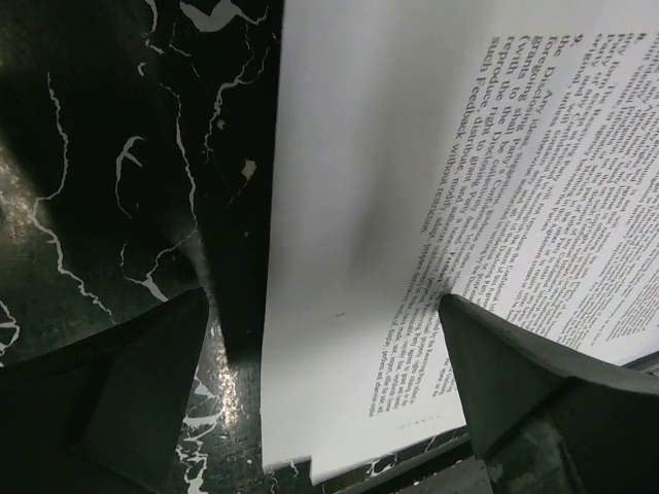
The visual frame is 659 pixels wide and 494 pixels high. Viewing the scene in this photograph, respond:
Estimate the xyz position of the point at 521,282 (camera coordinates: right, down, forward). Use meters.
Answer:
(0.083, 0.014, 0.175)

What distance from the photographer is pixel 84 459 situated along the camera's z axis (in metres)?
0.074

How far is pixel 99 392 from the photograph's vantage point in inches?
3.08

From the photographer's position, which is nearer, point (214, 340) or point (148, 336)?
point (148, 336)

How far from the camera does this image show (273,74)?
130mm

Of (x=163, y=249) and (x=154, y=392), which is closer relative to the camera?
(x=154, y=392)

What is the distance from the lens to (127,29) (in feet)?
0.352

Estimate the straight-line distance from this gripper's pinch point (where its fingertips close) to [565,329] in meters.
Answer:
0.137

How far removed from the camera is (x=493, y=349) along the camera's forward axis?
10.4 centimetres

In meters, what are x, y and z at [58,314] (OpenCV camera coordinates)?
(-0.095, 0.022, 0.138)

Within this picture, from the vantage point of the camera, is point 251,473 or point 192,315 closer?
point 192,315

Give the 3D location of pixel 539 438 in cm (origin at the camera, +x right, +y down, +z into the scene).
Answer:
(4.3, 3.9, 8.2)

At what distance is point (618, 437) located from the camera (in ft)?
0.198

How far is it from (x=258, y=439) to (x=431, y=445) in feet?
0.567

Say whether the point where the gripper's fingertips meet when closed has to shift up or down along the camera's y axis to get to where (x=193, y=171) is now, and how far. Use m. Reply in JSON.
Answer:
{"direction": "up", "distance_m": 0.046}

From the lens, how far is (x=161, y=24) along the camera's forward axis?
0.110 meters

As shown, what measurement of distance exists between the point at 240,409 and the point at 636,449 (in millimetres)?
180

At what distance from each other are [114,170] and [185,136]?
0.024 m

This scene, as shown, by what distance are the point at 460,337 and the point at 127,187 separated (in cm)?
11.8

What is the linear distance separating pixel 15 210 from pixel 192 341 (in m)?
0.065

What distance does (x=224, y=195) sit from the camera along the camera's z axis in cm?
14.3

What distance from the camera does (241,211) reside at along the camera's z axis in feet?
0.490

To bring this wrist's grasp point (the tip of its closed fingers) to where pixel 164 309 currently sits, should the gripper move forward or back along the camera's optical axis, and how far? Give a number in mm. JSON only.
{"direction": "back", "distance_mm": 30}

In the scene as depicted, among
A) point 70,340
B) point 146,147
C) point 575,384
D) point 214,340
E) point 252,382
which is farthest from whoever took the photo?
point 252,382

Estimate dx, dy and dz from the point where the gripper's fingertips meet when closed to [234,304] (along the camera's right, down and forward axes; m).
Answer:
(-0.039, 0.003, 0.020)

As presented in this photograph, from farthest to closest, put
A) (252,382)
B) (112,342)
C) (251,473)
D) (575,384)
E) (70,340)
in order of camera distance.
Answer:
(251,473), (252,382), (70,340), (112,342), (575,384)

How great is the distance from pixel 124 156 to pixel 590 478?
0.139 metres
